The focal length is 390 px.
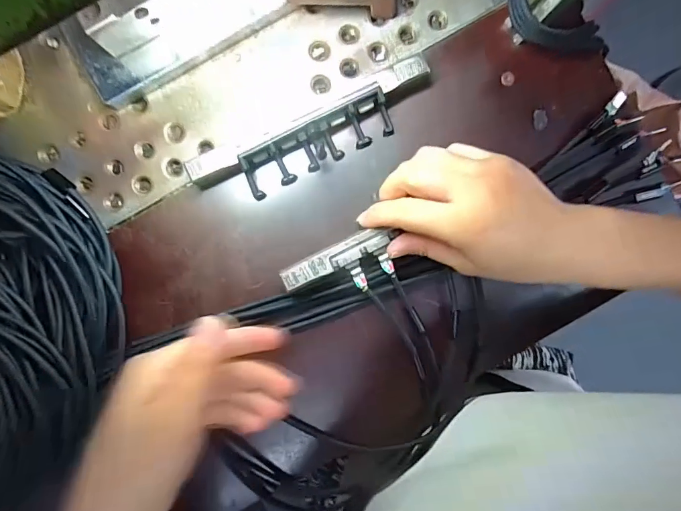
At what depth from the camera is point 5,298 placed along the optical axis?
0.826 feet

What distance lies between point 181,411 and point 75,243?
0.136m

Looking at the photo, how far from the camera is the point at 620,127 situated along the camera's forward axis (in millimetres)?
281

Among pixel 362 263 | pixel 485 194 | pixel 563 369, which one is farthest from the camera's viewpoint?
pixel 563 369

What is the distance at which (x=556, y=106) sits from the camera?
0.285 meters

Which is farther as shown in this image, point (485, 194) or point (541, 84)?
point (541, 84)

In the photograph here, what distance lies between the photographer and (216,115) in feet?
0.920

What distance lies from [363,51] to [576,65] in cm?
15.7

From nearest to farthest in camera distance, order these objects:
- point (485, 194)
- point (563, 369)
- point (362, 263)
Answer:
point (485, 194) < point (362, 263) < point (563, 369)

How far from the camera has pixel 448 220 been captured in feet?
0.764

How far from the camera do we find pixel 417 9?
282mm

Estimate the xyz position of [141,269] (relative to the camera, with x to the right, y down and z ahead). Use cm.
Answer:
(-14.4, 1.0, 28.4)

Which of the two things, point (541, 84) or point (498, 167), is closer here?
point (498, 167)

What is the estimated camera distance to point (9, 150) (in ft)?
0.907

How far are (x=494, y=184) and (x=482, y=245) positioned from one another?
0.118 feet

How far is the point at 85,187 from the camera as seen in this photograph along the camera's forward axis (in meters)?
0.282

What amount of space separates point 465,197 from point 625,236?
99 millimetres

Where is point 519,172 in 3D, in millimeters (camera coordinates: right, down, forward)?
(110, -51, 241)

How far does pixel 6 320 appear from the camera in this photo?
9.65 inches

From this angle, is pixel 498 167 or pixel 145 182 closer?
pixel 498 167

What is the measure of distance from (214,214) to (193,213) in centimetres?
1.6

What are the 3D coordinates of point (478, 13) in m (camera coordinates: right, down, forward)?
(0.100, -0.175, 0.284)
